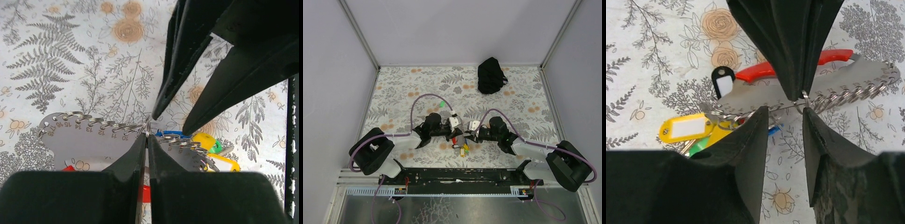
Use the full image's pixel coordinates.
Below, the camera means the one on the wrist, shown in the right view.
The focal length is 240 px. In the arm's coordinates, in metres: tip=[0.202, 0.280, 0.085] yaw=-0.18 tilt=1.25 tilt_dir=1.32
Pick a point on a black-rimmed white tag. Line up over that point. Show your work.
Black-rimmed white tag: pixel (722, 81)
Where the gripper would land: (777, 122)
Offset right in the image ≈ -0.046 m
Offset up in the image ≈ 0.046 m
Image right, in the arm's axes = (cos(yaw), sin(yaw)) = (cos(-0.18), sin(-0.18)) = (0.984, -0.179)
Image up, in the arm's axes = (-sin(yaw), cos(yaw)) = (0.179, 0.984)
Move = offset right * image right + offset up * image up = -0.046 * (0.984, -0.179) + 0.046 * (0.179, 0.984) = (-0.037, 0.053) m
New position = tip + move = (0.202, 0.280) + (-0.037, 0.053) = (0.165, 0.333) m
Distance to move = sqrt((-0.037)^2 + 0.053^2) = 0.065 m
Lined up before moving (within 0.02 m)? 0.065 >= 0.02, so no
